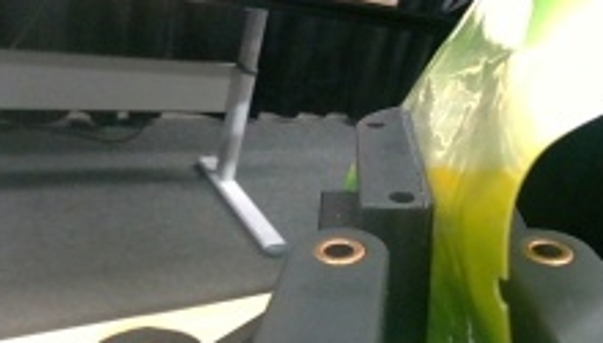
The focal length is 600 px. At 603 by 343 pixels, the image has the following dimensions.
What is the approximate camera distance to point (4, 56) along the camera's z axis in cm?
148.6

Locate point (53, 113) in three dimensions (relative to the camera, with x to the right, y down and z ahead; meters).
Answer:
(-0.783, -0.184, 1.991)

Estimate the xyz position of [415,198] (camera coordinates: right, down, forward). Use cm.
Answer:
(1.7, 0.4, 8.5)

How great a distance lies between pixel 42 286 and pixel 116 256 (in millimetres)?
188

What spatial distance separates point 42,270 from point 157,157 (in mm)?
667

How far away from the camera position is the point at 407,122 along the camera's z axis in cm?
11.4

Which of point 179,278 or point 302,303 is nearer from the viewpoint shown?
point 302,303

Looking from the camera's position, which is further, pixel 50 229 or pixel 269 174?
pixel 269 174

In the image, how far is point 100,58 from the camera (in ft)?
5.263

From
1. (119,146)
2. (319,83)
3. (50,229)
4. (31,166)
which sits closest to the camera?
(50,229)

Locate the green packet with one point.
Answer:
[535,67]

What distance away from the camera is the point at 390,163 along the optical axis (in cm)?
9.6

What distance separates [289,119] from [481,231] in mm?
2458

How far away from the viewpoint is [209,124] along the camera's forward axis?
2.322 metres

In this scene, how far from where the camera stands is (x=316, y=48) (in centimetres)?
235.2

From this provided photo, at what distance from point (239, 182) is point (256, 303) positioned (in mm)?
1514

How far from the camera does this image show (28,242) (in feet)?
4.837

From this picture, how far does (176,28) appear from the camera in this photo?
78.94 inches
